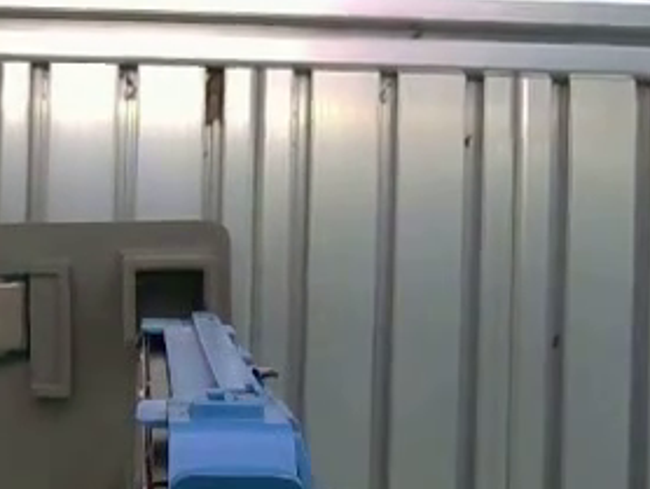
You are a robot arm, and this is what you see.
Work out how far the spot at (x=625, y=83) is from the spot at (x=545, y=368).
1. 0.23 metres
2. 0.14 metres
2. 0.14 metres

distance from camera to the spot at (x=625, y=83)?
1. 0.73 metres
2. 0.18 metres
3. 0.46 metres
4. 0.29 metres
3. 0.46 metres

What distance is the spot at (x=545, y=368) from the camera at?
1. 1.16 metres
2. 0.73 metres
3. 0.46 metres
3. 0.46 metres

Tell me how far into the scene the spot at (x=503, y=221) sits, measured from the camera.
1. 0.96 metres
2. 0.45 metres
2. 0.45 metres

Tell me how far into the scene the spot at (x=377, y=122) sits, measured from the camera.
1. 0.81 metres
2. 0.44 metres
2. 0.44 metres

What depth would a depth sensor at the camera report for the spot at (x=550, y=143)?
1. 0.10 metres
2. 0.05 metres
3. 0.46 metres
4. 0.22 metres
3. 0.46 metres

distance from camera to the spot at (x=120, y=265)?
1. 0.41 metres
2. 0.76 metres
1. 0.41 metres

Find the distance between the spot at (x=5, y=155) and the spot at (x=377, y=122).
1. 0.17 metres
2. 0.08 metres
1. 0.17 metres

